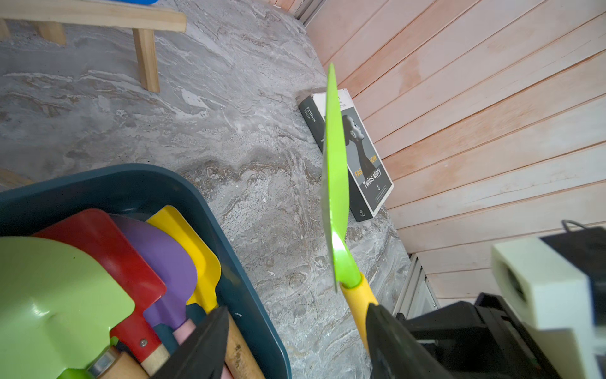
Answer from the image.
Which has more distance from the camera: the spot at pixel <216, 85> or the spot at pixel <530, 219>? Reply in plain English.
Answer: The farther one is the spot at pixel <530, 219>.
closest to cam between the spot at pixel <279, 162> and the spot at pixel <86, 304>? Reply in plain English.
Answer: The spot at pixel <86, 304>, by the look of it.
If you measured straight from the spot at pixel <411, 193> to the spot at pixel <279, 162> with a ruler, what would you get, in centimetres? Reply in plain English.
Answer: About 43.1 centimeters.
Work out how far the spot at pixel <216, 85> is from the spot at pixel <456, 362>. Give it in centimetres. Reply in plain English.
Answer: Just about 38.9 centimeters.
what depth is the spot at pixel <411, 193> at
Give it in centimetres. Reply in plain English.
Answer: 60.2 centimeters, roughly.
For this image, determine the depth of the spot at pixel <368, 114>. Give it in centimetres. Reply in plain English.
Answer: I'd estimate 60.0 centimeters.
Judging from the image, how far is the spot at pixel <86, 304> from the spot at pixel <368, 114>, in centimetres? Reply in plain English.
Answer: My estimate is 63.7 centimeters.
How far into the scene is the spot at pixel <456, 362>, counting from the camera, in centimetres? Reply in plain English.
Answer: I'd estimate 14.9 centimeters.
